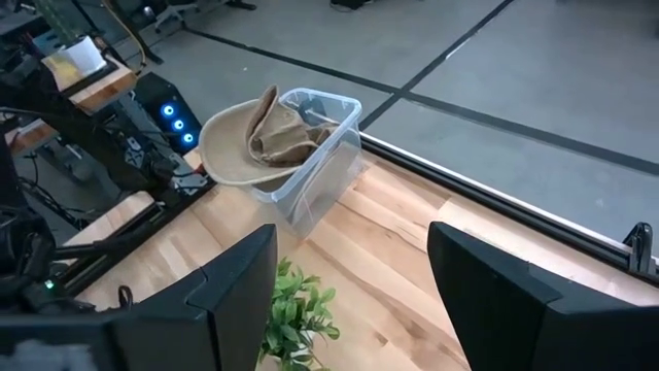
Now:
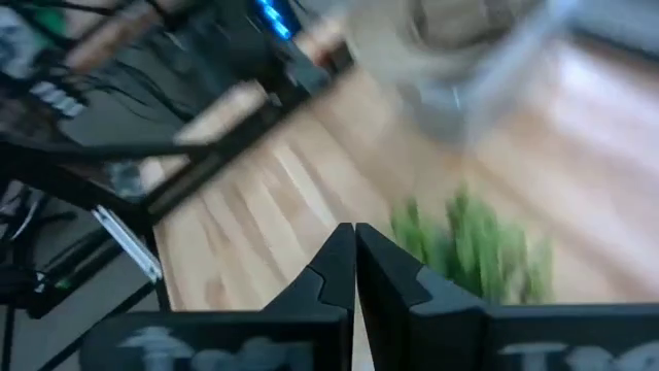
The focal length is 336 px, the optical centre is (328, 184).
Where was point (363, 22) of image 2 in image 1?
[215, 151]
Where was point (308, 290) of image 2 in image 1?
on the gripper
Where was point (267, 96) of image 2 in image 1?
[155, 202]
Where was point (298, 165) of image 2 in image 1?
[178, 258]
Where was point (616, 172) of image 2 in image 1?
[390, 240]
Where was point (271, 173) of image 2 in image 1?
[154, 267]
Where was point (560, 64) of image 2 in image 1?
[363, 171]
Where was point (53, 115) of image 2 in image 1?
out of view
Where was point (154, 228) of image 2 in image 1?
hidden
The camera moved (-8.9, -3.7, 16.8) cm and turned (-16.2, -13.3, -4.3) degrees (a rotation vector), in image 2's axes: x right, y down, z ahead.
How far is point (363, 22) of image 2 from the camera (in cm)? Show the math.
Match in image 1: (215, 151)
Lens distortion: small
Corrected for the turn = (215, 151) rotated by (16.2, 13.3, 4.3) degrees = (299, 48)
Shift in x = 299 - 363 = -64 px
Pixels from centre = 299 - 328 = -29 px
Depth = (focal length × move right - pixels from centre × move ahead) / shift = (336 × (-8.9) - (-29) × 16.8) / (-64) = (-2990.4 - (-487.2)) / (-64) = -2503.2 / (-64) = 39.1 cm
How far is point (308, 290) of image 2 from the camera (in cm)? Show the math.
Match in image 1: it moves with the camera, so can't triangulate
Depth by eye ≈ 6.5 cm
